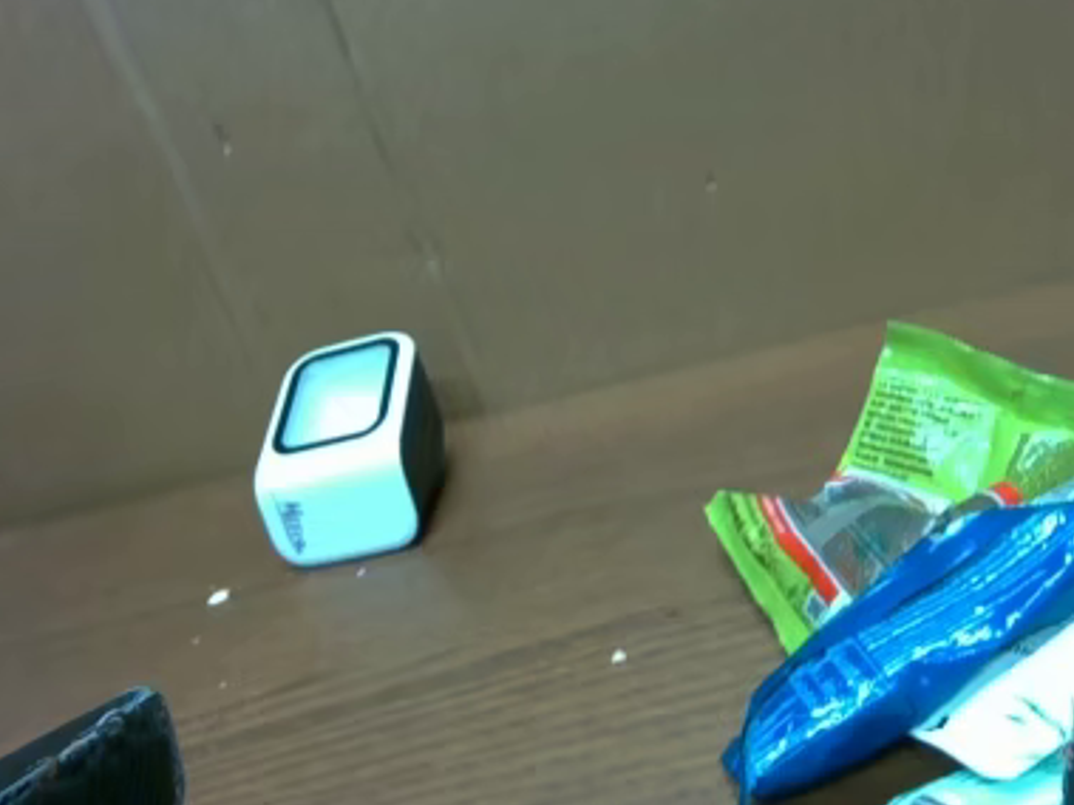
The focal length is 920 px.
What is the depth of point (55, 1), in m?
0.55
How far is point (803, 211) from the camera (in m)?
0.58
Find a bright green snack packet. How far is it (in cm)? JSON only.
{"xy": [981, 432], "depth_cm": 38.4}
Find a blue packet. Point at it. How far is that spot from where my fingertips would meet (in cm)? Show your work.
Where the fingertips would meet: pixel (616, 741), depth ≈ 9.5 cm
Blue packet: pixel (987, 582), depth ≈ 28.8 cm
Ahead = object depth − fingertip depth = 28.8 − 9.5 = 19.3 cm
Right of the fingertips ≈ 11.6 cm
Down from the fingertips ≈ 2.1 cm
Straight-line distance = √(ahead² + right² + down²) = √(19.3² + 11.6² + 2.1²) = 22.6 cm
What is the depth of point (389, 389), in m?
0.54
